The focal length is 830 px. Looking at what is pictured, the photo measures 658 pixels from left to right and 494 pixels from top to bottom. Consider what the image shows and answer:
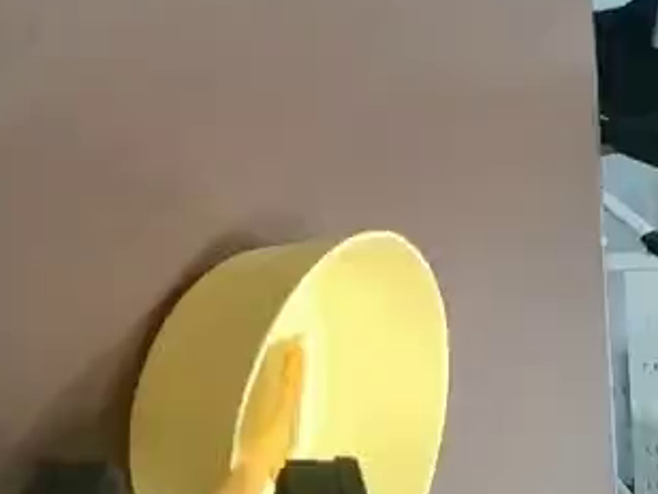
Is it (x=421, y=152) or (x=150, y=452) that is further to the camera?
(x=421, y=152)

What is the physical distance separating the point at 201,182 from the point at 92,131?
4.4 centimetres

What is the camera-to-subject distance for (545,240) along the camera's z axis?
50.4cm

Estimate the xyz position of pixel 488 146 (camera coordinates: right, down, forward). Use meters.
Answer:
(0.077, -0.049, 0.413)

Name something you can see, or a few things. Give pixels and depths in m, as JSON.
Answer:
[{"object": "cup brush", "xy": [246, 473], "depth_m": 0.193}, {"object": "yellow cup", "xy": [387, 377], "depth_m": 0.285}]

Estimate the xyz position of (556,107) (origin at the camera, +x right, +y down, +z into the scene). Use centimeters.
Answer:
(13.2, -8.1, 49.5)

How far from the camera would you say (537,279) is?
501 millimetres

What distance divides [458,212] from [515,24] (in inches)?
4.23

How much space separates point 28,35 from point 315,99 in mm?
118

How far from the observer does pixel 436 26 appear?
1.152 ft

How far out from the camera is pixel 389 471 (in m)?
0.283

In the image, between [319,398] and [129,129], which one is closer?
[129,129]

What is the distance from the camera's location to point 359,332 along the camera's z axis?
28.0cm

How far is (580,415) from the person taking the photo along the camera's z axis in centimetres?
61.8

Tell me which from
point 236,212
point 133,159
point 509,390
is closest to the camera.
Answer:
point 133,159

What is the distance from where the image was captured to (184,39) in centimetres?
22.4

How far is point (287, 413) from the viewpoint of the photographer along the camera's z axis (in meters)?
0.237

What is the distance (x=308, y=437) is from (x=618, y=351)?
2490 millimetres
